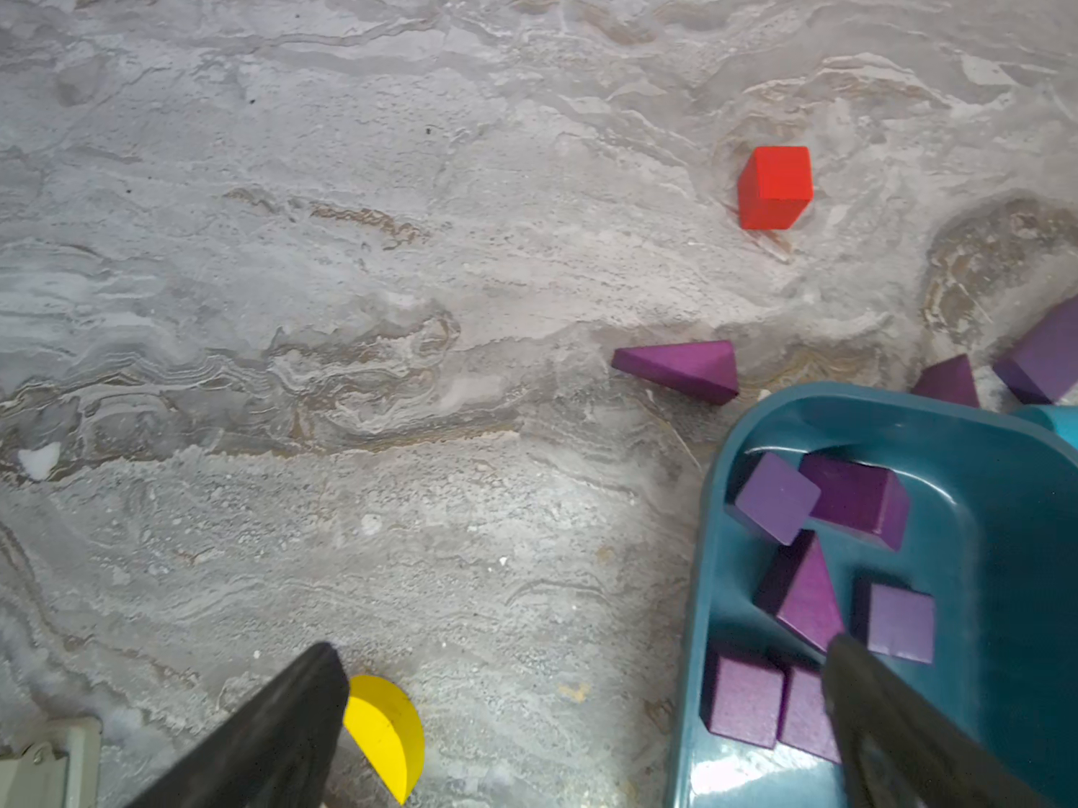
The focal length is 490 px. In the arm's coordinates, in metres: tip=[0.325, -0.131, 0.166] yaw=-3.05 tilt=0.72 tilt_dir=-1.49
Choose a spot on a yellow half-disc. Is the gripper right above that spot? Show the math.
Yellow half-disc: at (381, 716)
Going straight down, the gripper lands at: (581, 575)
Error right in the picture ~ -0.085 m
Error up in the picture ~ -0.049 m
Picture right, in the arm's axes = (cos(yaw), sin(yaw)) = (cos(-3.05), sin(-3.05)) = (-0.996, -0.091)
Picture up, in the arm's axes = (-sin(yaw), cos(yaw)) = (0.091, -0.996)
Move = error right * picture right + error up * picture up = -0.085 * (-0.996, -0.091) + (-0.049) * (0.091, -0.996) = (0.080, 0.057) m
New position = tip + move = (0.325, -0.131) + (0.080, 0.057) = (0.405, -0.074) m
Length of the move = sqrt(0.080**2 + 0.057**2) = 0.098 m
Lined up (within 0.02 m)? 0.098 >= 0.02, so no
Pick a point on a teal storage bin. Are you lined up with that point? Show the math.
Teal storage bin: at (1020, 554)
Going straight down, the gripper lands at: (581, 575)
Error right in the picture ~ 0.199 m
Error up in the picture ~ 0.010 m
Picture right, in the arm's axes = (cos(yaw), sin(yaw)) = (cos(-3.05), sin(-3.05)) = (-0.996, -0.091)
Picture up, in the arm's axes = (-sin(yaw), cos(yaw)) = (0.091, -0.996)
Move = error right * picture right + error up * picture up = 0.199 * (-0.996, -0.091) + 0.010 * (0.091, -0.996) = (-0.197, -0.028) m
New position = tip + move = (0.325, -0.131) + (-0.197, -0.028) = (0.128, -0.159) m
Length of the move = sqrt((-0.197)**2 + (-0.028)**2) = 0.199 m
Lined up (within 0.02 m)? 0.199 >= 0.02, so no
